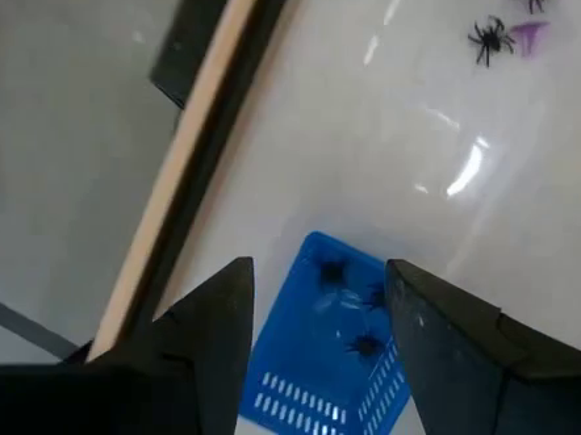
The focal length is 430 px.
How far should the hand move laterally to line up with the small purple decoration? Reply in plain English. Roughly 16.6 cm right.
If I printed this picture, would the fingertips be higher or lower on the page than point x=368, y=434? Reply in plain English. The fingertips are higher in the picture.
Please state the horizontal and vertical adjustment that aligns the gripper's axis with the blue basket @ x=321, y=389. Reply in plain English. Go 2.2 cm right and 21.6 cm down.
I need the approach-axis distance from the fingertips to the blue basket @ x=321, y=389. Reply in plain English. 18.8 cm along the approach axis.
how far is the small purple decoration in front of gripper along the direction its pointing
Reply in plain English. About 23.5 cm.
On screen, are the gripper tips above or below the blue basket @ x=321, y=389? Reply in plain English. In the image, the gripper tips are above the blue basket @ x=321, y=389.
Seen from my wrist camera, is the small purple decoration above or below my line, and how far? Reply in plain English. 6.7 cm up relative to the gripper axis.
